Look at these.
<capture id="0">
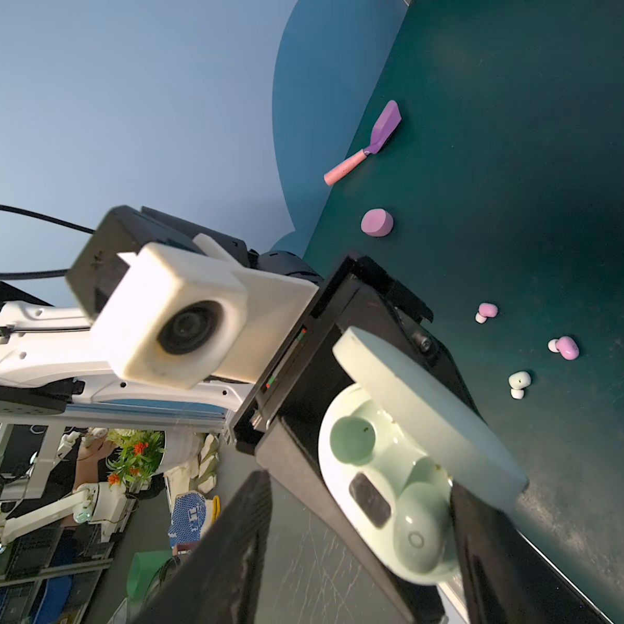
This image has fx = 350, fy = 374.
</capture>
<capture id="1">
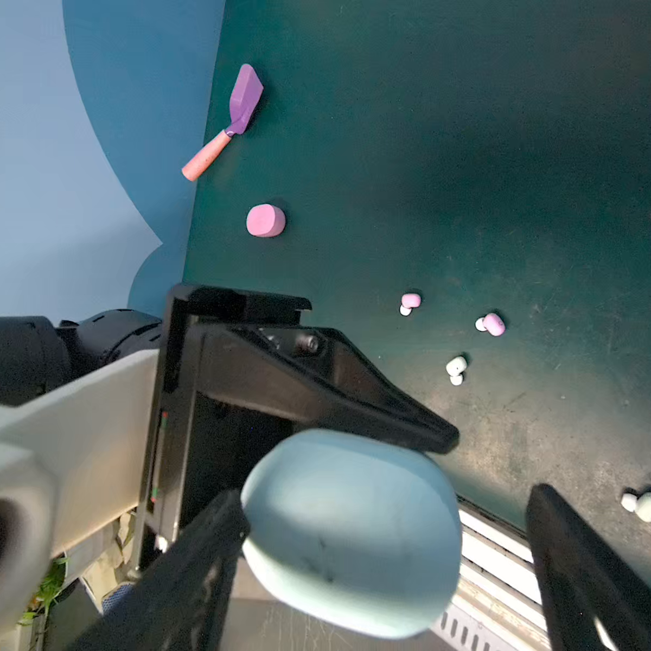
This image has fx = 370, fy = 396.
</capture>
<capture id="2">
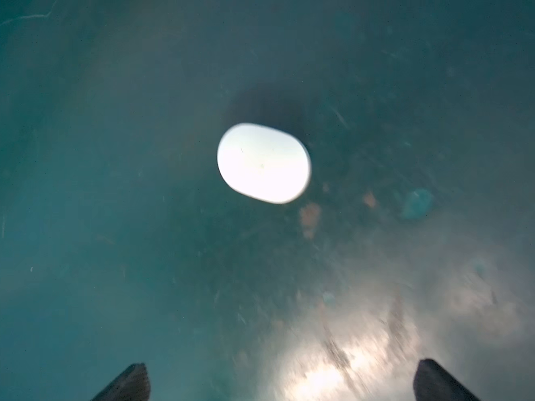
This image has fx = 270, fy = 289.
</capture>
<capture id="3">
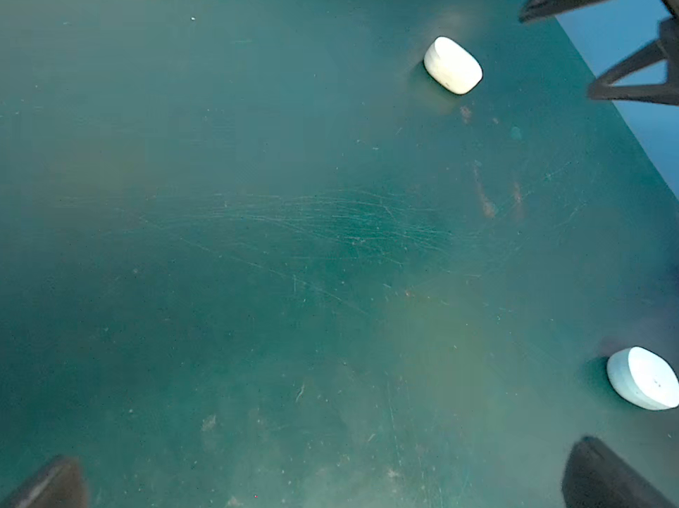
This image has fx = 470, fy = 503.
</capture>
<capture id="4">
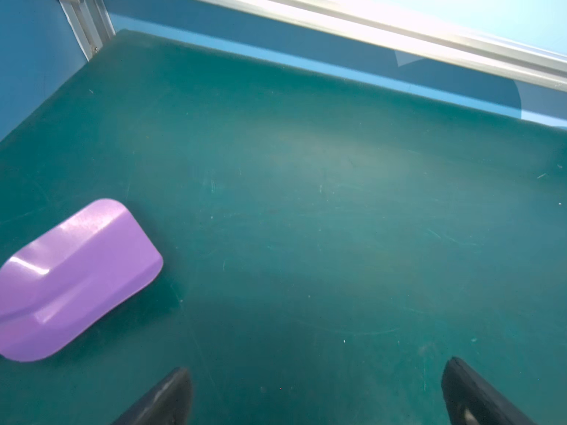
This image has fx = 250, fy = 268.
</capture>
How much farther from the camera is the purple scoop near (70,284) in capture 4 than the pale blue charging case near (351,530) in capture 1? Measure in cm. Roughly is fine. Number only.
6
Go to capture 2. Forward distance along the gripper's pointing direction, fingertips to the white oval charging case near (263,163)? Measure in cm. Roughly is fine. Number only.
10
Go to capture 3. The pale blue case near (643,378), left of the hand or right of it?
right
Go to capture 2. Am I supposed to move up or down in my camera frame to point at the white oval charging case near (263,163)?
up
